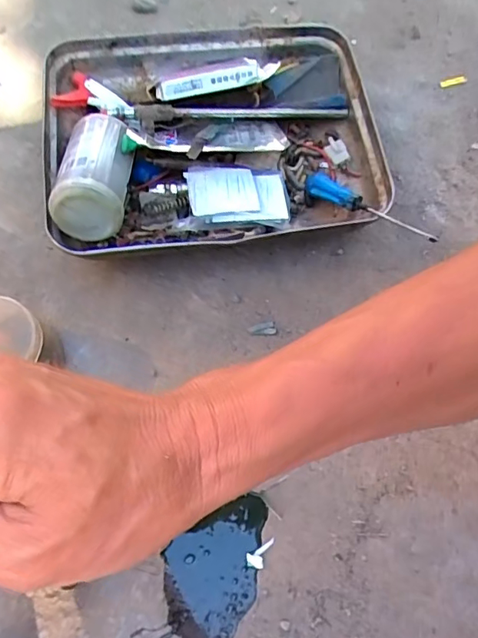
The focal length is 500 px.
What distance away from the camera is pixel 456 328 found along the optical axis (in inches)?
8.47

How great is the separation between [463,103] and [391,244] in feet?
0.789

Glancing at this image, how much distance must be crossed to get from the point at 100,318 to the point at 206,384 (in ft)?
1.102

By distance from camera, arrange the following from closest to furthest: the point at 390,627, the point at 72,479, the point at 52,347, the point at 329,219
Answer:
1. the point at 72,479
2. the point at 390,627
3. the point at 52,347
4. the point at 329,219

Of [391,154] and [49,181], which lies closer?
[49,181]

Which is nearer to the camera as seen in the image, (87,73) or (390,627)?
(390,627)

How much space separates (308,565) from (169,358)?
23.2 cm

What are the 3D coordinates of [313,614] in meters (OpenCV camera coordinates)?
(0.064, 0.254, 0.432)

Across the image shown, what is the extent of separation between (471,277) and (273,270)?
324 mm

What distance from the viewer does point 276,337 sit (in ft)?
1.709

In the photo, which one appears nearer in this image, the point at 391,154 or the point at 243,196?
the point at 243,196

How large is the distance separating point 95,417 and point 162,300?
0.365m

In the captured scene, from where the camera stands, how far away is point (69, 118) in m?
0.561

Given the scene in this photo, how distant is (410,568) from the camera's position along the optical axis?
1.459ft

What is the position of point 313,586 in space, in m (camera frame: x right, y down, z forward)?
(0.066, 0.234, 0.441)

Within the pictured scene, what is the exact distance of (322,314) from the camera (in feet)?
1.757

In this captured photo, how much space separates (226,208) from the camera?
0.519 m

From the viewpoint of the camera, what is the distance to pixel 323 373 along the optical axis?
20.5 centimetres

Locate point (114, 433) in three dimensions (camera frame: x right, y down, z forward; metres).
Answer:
(-0.043, 0.039, 0.174)

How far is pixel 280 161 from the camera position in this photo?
556 millimetres

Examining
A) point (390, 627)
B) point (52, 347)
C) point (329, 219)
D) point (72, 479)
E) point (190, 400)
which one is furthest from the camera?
point (329, 219)

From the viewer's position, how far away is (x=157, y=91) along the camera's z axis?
53.6cm

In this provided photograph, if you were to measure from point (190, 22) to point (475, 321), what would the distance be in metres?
0.599
